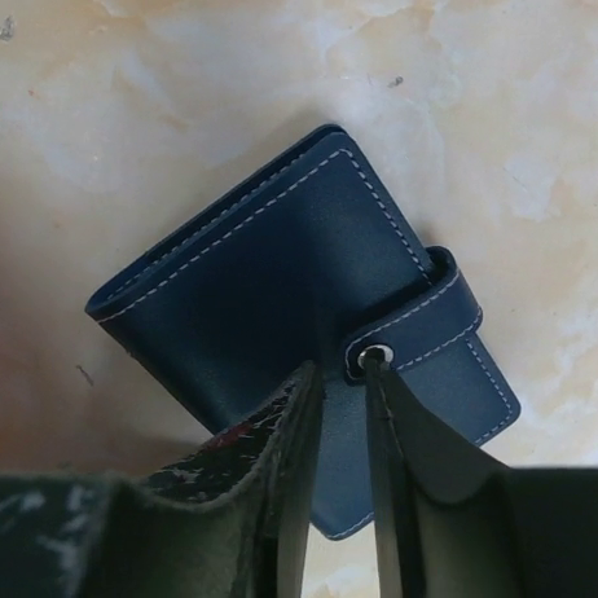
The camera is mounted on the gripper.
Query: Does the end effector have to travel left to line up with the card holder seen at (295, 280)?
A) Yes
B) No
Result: A
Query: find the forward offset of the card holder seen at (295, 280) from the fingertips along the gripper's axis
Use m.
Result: 0.012 m
